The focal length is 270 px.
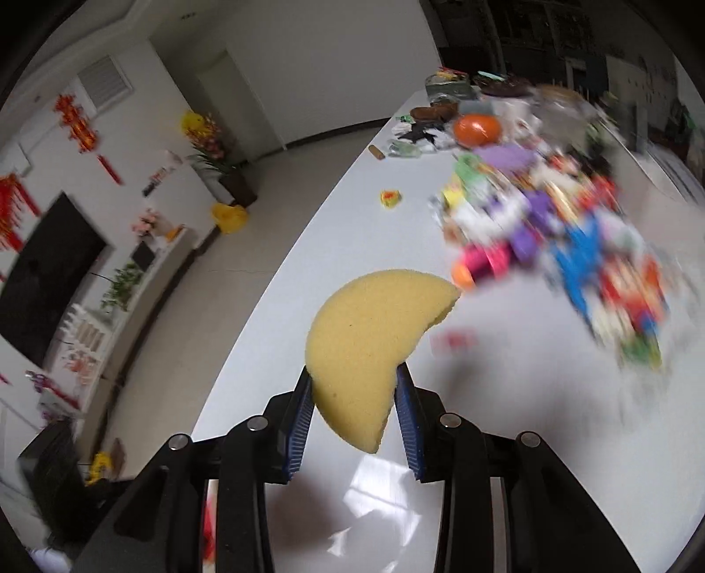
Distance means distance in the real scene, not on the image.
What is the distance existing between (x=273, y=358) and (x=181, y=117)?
2.90 m

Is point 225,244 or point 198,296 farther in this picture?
point 225,244

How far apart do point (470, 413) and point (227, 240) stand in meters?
2.52

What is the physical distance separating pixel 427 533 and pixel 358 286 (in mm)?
212

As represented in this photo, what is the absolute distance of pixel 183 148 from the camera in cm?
190.6

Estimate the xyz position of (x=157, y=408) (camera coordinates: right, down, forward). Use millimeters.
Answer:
(-1337, 691, 1368)

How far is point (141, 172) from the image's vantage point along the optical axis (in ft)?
5.29

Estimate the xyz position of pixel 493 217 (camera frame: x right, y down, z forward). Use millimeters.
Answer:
(138, -88, 234)

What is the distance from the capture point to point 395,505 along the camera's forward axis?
18.7 centimetres

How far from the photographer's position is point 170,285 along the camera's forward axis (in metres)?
2.08

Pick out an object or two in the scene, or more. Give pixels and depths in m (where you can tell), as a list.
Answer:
- yellow sponge [366, 344]: 0.115 m
- long white table [272, 353]: 0.335 m
- low white cabinet [138, 307]: 1.784 m
- dark television [48, 273]

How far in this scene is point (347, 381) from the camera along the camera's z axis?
10.9 centimetres

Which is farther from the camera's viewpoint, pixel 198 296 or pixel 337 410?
pixel 198 296

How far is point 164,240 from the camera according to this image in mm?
1921

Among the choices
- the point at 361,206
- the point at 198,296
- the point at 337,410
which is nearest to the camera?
the point at 337,410

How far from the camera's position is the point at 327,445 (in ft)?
0.79

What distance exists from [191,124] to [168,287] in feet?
5.18

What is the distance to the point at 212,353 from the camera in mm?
1459
